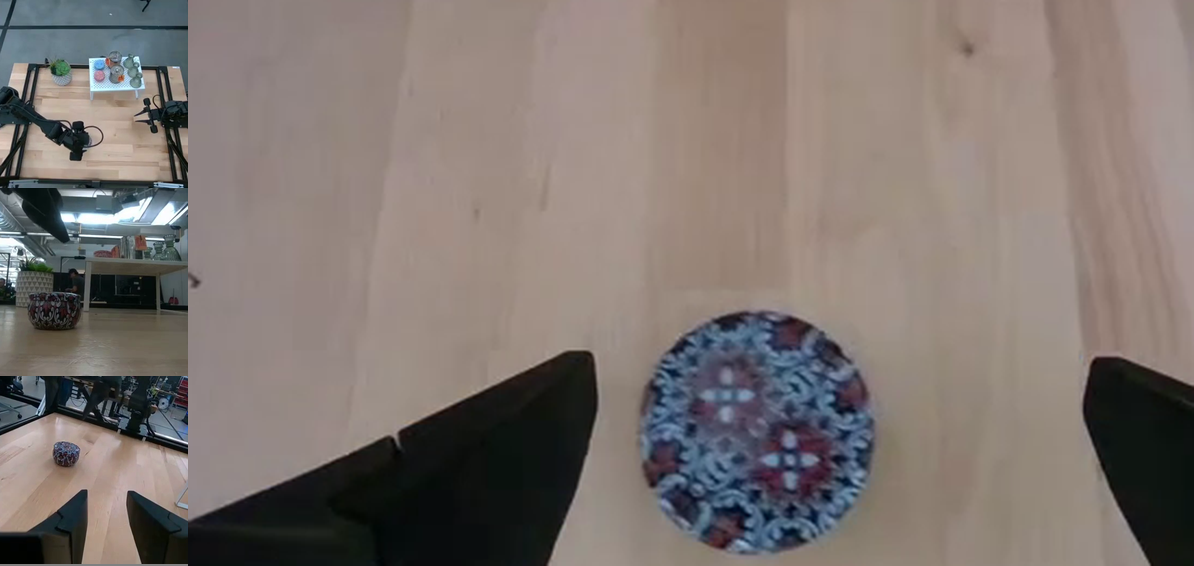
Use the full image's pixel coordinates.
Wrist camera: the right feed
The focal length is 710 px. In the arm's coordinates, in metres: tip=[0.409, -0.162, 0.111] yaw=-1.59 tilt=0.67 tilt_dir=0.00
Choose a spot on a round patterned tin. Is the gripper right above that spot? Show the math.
Round patterned tin: pixel (757, 434)
Going straight down, the gripper lands at: (817, 428)
Offset right in the image: about -0.016 m
Offset up in the image: about -0.001 m
Image right, in the arm's axes = (cos(yaw), sin(yaw)) = (cos(-1.59), sin(-1.59)) = (-0.019, -1.000)
Image up, in the arm's axes = (-sin(yaw), cos(yaw)) = (1.000, -0.019)
Move = offset right * image right + offset up * image up = -0.016 * (-0.019, -1.000) + (-0.001) * (1.000, -0.019) = (-0.001, 0.016) m
New position = tip + move = (0.409, -0.162) + (-0.001, 0.016) = (0.408, -0.146) m
Distance to move = sqrt((-0.001)^2 + 0.016^2) = 0.016 m
Lined up (within 0.02 m)? 0.016 < 0.02, so yes
